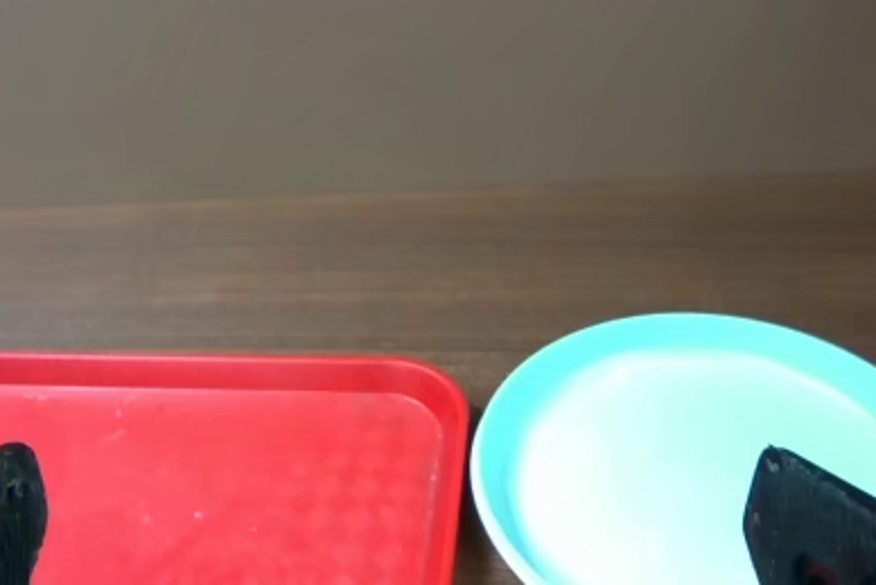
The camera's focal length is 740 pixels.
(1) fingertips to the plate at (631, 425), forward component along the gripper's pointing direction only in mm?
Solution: approx. 202 mm
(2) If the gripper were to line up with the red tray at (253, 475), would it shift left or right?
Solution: left
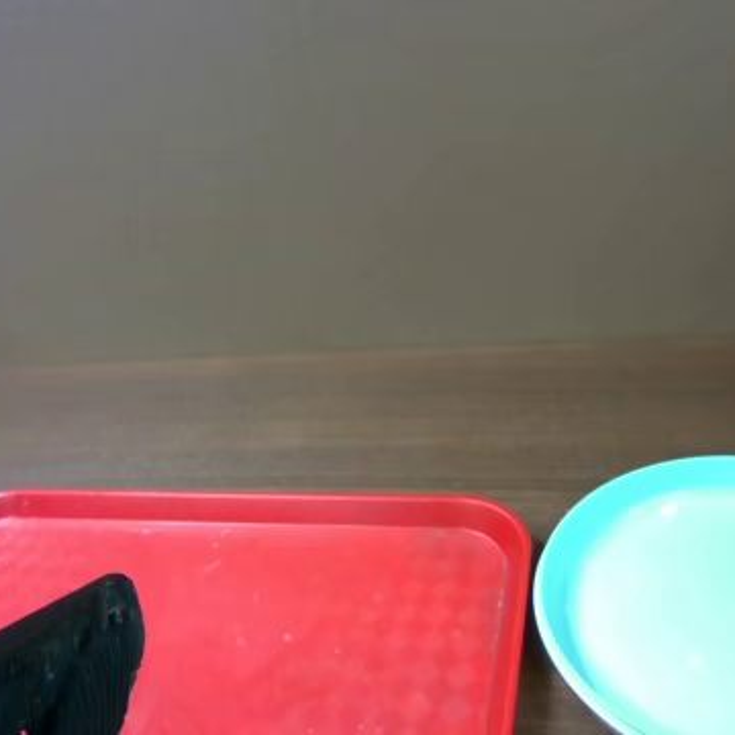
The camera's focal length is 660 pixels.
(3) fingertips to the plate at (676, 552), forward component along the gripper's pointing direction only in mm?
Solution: approx. 205 mm
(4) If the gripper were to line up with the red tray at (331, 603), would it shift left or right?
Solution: left
